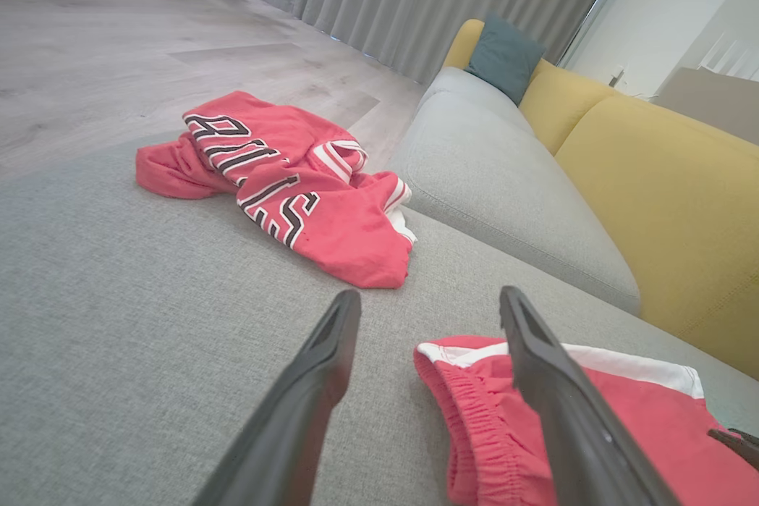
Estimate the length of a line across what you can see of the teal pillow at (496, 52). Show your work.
Actual size ≈ 44.1 cm
Edges: (478, 40), (530, 76)
Apparent size = sqrt((530 - 478)^2 + (76 - 40)^2) = 63 px
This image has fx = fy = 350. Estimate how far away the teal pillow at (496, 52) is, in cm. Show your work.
Distance = focal length * actual size / apparent size = 350 * 44.1 / 63 = 245.0 cm
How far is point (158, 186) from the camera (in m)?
0.258
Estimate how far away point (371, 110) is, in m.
2.001
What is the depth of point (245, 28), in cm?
217.0
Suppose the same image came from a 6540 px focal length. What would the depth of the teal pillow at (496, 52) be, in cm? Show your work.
Distance = focal length * actual size / apparent size = 6540 * 44.1 / 63 = 4578.0 cm
